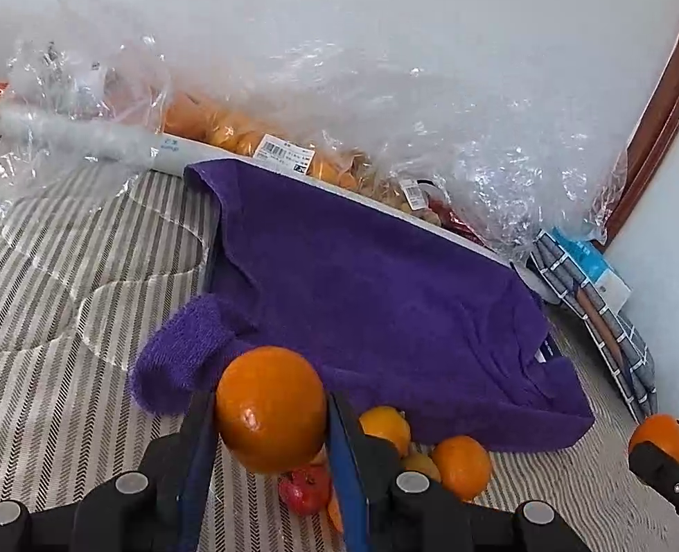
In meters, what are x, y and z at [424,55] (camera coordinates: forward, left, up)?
(0.481, -0.116, 0.275)

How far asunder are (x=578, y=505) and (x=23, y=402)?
0.39 meters

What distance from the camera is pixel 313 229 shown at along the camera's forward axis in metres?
0.36

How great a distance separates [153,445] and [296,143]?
1.300ft

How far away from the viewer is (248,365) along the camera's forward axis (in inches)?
4.28

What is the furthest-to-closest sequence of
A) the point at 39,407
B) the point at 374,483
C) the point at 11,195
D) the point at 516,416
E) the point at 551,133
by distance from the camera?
1. the point at 551,133
2. the point at 516,416
3. the point at 11,195
4. the point at 39,407
5. the point at 374,483

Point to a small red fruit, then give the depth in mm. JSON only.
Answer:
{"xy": [303, 490], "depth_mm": 173}

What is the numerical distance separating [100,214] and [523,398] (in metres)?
0.36

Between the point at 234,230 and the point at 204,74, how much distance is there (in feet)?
0.81

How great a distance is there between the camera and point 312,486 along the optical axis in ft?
0.58

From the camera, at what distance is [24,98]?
0.22 meters

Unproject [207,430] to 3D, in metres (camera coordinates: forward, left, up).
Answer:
(0.095, 0.031, -0.038)

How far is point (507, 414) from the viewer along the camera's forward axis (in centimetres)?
25.6

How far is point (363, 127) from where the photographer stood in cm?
47.9

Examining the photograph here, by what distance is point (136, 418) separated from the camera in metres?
0.18

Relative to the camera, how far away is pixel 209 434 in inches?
3.76

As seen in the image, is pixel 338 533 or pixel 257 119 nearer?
pixel 338 533

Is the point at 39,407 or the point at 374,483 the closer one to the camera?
the point at 374,483
